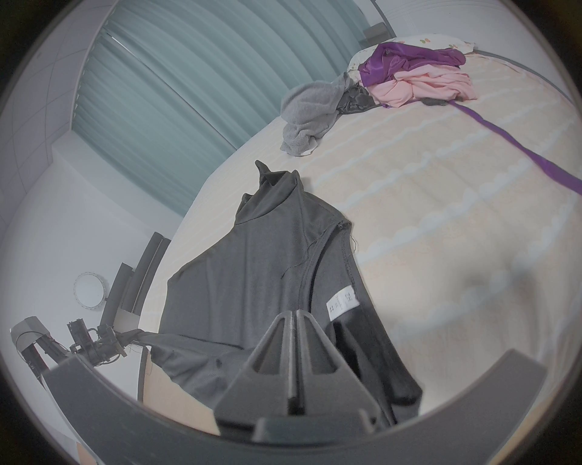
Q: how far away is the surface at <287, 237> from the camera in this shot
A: 0.219 m
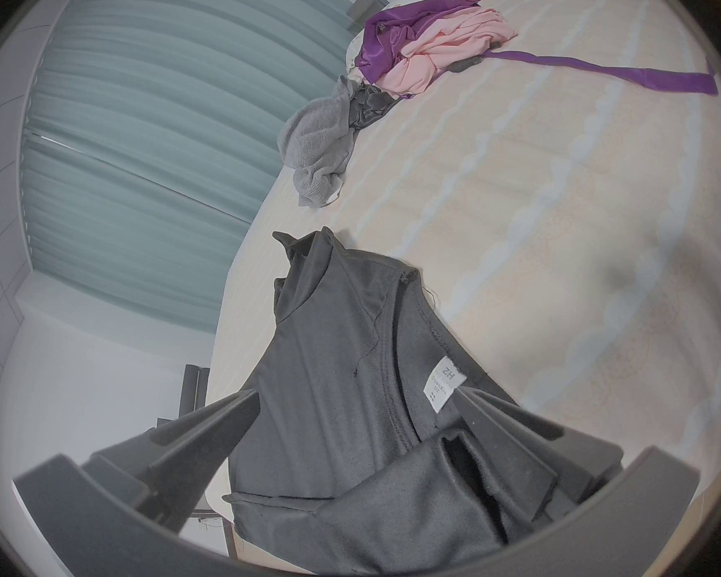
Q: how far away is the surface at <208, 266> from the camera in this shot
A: 1.668 m
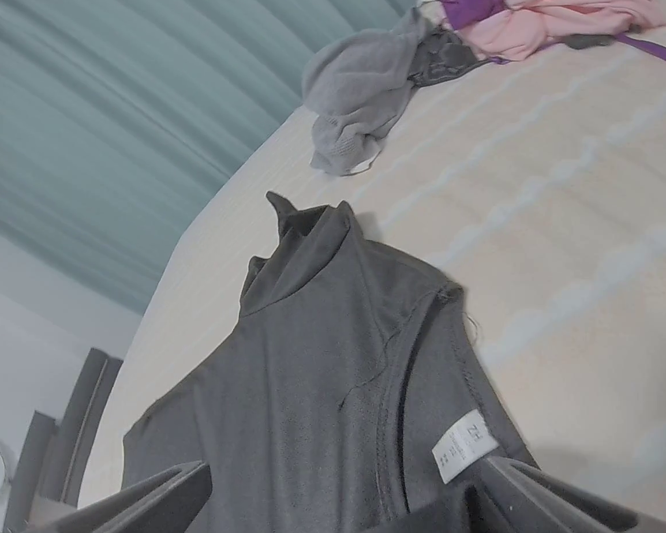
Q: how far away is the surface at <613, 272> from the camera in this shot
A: 0.111 m
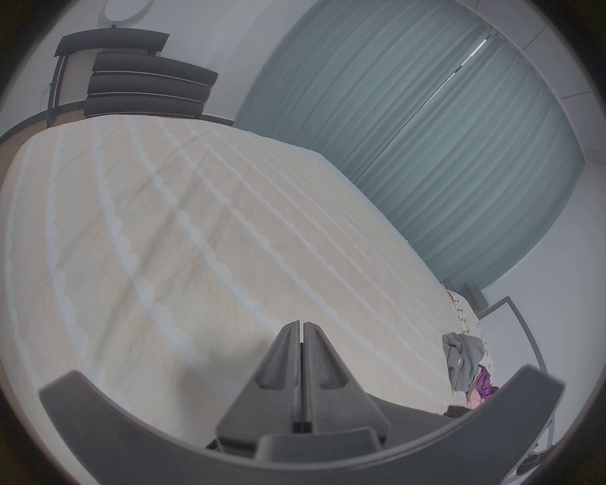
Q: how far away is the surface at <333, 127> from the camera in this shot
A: 1.264 m
